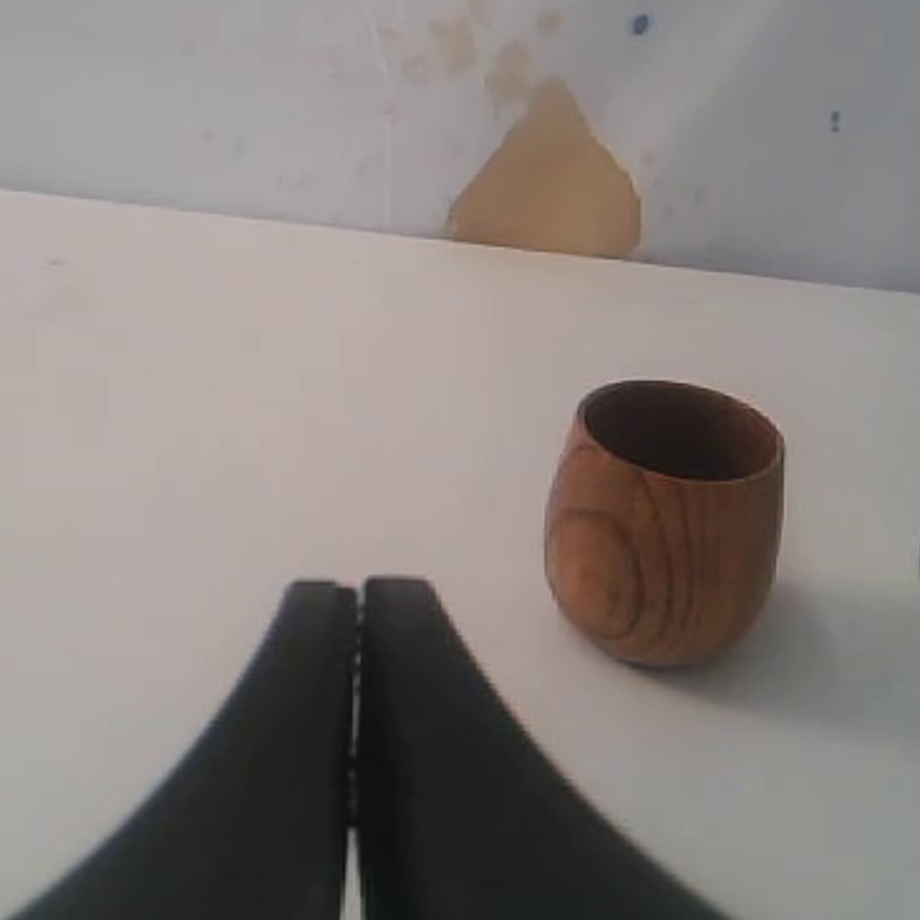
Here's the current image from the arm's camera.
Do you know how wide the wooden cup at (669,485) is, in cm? 5.9 centimetres
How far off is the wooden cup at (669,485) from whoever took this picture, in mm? 304 millimetres
